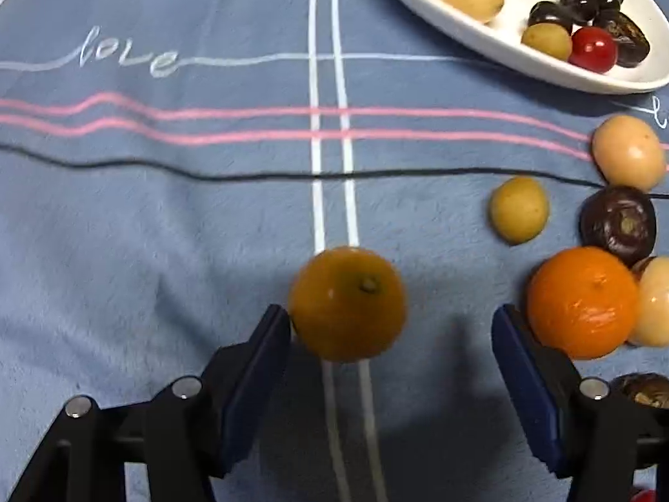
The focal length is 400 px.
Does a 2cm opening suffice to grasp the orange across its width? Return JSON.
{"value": false}
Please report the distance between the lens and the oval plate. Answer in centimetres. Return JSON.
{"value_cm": 22.5}
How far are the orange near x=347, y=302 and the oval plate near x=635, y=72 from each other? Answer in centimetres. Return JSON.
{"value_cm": 24.7}
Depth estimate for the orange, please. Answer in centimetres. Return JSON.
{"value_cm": 10.8}
